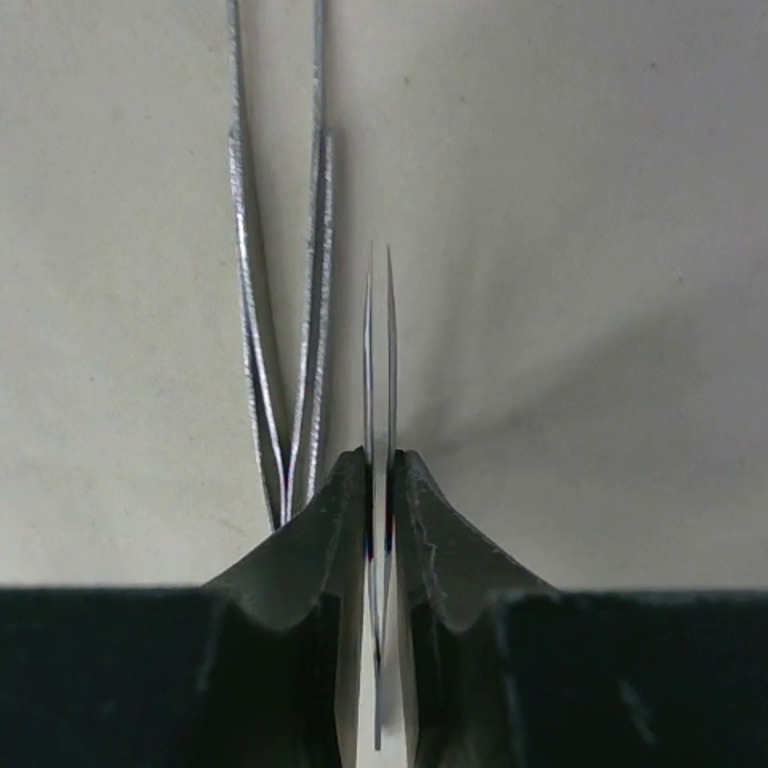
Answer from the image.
In this wrist-cam shot, is the beige cloth seen at <717, 207> on the left or the right side of the fingers?
Options: right | left
right
Estimate how far from the lens the beige cloth seen at <717, 207> is.
Options: 7.4 centimeters | 12.7 centimeters
12.7 centimeters
